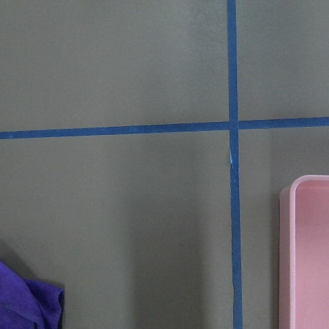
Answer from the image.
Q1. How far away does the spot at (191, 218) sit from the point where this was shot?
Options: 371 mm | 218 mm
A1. 371 mm

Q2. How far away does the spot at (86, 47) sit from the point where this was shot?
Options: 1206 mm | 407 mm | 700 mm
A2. 407 mm

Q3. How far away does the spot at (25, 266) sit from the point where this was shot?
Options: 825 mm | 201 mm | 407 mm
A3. 407 mm

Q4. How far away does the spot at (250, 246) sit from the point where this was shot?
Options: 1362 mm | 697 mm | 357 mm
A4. 357 mm

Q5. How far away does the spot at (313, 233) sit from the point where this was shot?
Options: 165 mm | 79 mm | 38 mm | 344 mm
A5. 344 mm

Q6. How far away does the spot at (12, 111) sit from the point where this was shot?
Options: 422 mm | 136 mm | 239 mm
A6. 422 mm

